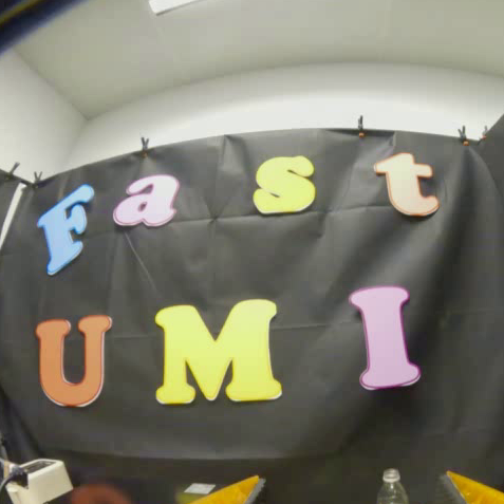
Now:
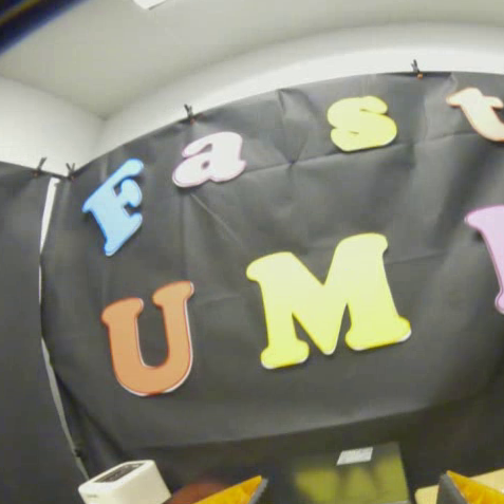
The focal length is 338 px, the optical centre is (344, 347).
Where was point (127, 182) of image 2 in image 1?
[77, 207]
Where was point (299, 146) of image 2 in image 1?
[225, 201]
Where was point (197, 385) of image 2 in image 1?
[104, 405]
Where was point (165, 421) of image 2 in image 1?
[76, 430]
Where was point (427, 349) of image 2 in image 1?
[294, 409]
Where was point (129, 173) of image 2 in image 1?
[80, 199]
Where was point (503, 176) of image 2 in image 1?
[403, 254]
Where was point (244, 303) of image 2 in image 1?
[149, 344]
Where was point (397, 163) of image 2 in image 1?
[306, 231]
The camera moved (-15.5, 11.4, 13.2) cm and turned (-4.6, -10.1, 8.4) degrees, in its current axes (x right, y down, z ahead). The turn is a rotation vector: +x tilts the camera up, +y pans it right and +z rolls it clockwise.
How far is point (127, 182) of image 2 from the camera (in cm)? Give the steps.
Match in image 1: (77, 207)
Lens distortion: too large to triangulate
Depth ≈ 79.9 cm
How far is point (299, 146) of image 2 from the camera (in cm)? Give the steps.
Match in image 1: (225, 201)
Lens distortion: too large to triangulate
Depth ≈ 81.1 cm
